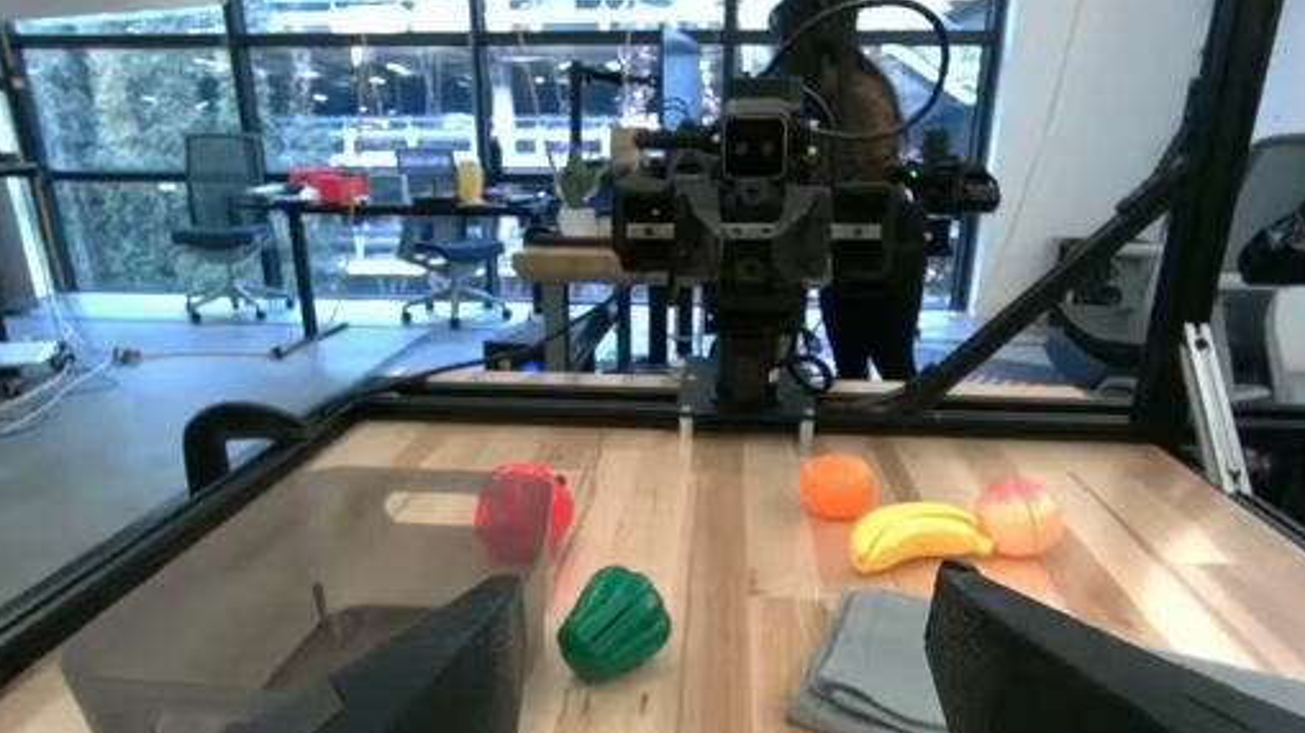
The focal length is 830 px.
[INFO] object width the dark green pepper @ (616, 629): 0.05 m
